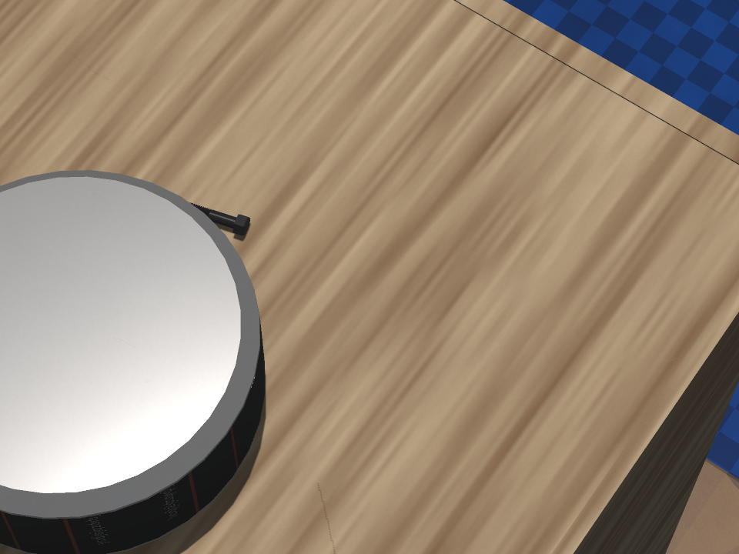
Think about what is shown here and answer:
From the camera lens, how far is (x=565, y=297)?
0.481 m

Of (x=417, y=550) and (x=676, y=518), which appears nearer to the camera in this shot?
(x=417, y=550)

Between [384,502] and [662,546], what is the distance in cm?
27.0

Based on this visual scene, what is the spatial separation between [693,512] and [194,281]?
0.402 metres

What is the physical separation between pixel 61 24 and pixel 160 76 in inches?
1.21

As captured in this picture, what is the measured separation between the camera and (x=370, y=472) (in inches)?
18.13

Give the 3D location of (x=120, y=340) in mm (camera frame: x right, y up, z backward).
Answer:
(-55, -14, -437)

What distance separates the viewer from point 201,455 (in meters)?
0.428

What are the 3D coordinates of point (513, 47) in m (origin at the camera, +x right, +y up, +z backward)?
(0.037, 0.059, -0.513)

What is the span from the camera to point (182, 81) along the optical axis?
0.508m

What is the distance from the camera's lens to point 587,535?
45.7 centimetres

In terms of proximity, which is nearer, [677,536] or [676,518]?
[676,518]

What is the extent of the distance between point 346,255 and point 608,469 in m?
0.083

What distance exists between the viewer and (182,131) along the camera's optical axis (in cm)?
50.1

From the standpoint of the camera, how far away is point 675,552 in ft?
2.587

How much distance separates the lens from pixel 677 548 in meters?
0.789

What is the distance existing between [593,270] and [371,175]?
60 millimetres

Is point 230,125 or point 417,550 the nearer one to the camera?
point 417,550

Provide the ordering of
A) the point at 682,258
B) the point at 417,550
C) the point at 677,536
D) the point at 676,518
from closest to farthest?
the point at 417,550 < the point at 682,258 < the point at 676,518 < the point at 677,536

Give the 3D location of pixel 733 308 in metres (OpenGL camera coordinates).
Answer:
(0.088, -0.008, -0.480)

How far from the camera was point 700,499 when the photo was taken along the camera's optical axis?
2.620ft

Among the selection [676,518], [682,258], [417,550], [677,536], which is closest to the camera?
[417,550]

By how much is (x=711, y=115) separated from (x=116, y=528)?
4.537ft
